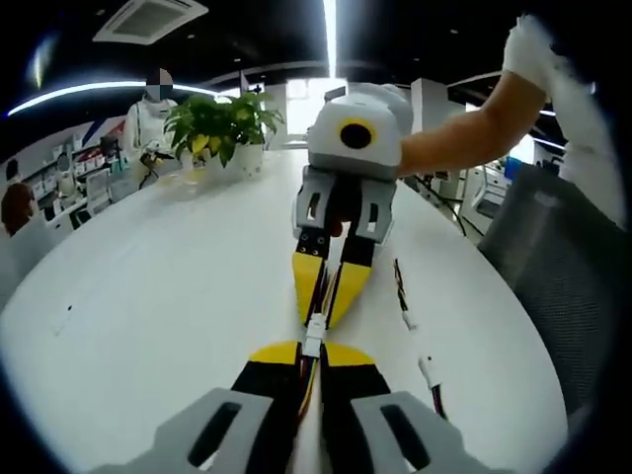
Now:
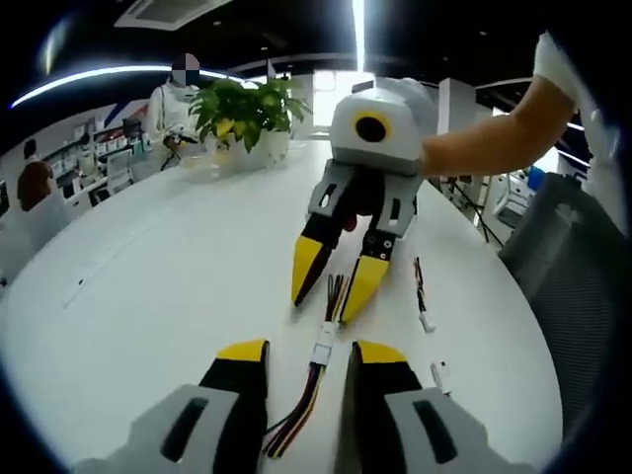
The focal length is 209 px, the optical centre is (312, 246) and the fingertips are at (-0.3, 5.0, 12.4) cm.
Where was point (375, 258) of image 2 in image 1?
[357, 264]
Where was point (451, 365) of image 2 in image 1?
[436, 360]
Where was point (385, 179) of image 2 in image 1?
[362, 184]
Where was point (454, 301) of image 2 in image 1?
[436, 298]
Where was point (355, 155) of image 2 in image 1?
[339, 162]
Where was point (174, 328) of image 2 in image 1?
[174, 345]
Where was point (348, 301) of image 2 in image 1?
[333, 307]
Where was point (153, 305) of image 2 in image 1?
[149, 324]
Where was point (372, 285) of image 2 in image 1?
[356, 290]
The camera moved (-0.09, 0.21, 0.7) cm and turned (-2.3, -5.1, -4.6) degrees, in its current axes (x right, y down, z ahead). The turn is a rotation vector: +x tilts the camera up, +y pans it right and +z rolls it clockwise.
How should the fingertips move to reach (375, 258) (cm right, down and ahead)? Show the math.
In image 1: (357, 264)
Lens distortion: small
Without the rotation = (357, 264) rotated by (2.3, 5.1, 4.6) degrees = (375, 260)
Disparity in y = 260 - 258 = 2 px, too small to triangulate
Estimated depth ≈ 13.8 cm
Right of the camera = (x - centre x) × depth / focal length = (375 - 312) × 13.8 / 209 = 4.2 cm
Down from the camera = (y - centre y) × depth / focal length = (258 - 246) × 13.8 / 209 = 0.8 cm
From the fingertips = (right, down, depth) - fingertips = (4.2, 0.8, 13.8) - (-0.3, 5.0, 12.4) = (4.5, -4.2, 1.4) cm
If I closed now, would that point be between the fingertips? no
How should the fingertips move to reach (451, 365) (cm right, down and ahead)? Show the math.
In image 1: (436, 360)
Lens distortion: too large to triangulate
Estimated depth ≈ 10.7 cm
Right of the camera ≈ 10.1 cm
Down from the camera ≈ 8.6 cm
From the fingertips = (right, down, depth) - fingertips = (10.1, 8.6, 10.7) - (-0.3, 5.0, 12.4) = (10.4, 3.6, -1.7) cm
If I closed now, would that point be between the fingertips? no
